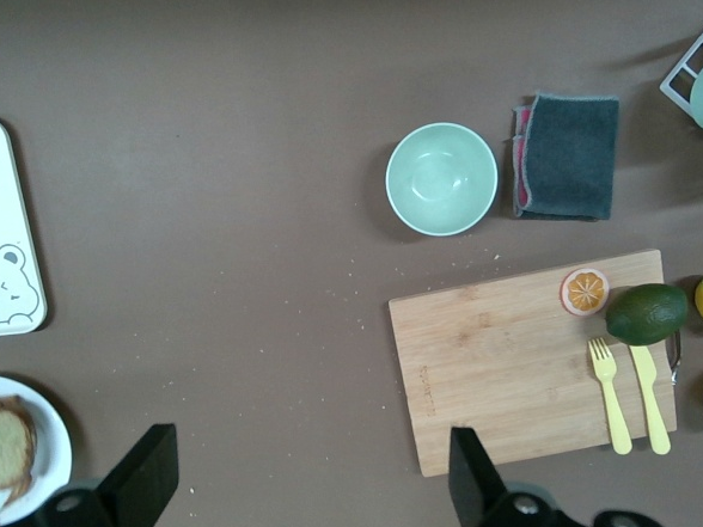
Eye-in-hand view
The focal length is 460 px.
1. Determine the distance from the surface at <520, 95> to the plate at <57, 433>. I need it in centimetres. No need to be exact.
72
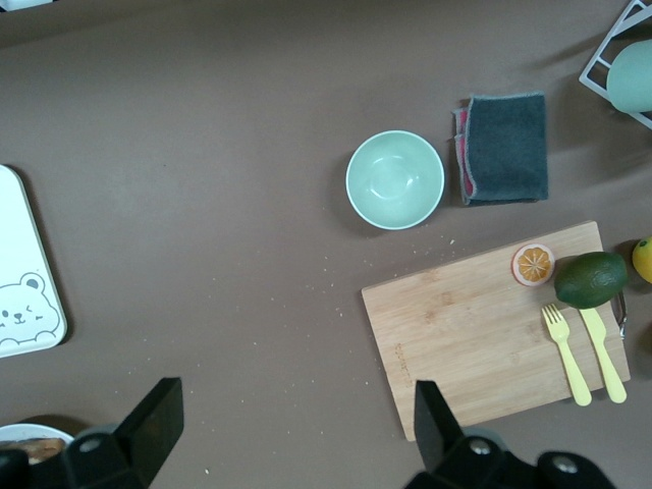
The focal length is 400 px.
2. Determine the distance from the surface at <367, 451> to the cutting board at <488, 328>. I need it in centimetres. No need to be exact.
26
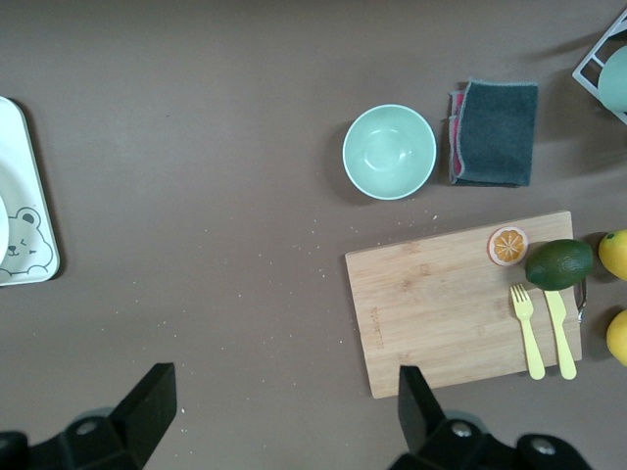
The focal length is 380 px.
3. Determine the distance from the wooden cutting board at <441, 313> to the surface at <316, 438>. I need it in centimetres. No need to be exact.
29
